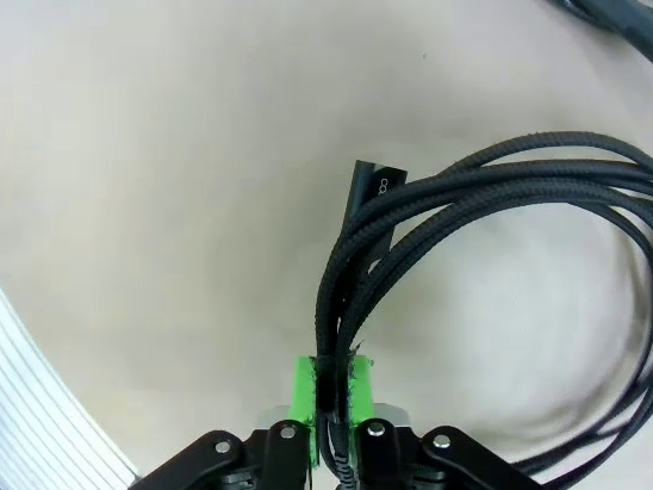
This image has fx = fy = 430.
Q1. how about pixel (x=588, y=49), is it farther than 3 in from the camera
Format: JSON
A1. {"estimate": true}

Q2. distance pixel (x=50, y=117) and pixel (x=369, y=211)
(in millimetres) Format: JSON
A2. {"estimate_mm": 162}

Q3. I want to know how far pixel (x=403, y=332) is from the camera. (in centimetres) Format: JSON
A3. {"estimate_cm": 17.9}

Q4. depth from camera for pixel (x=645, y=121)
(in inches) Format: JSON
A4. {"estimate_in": 5.5}

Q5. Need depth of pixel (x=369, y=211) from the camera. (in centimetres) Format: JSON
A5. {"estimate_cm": 12.7}

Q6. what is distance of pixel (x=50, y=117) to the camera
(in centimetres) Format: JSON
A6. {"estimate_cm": 17.2}

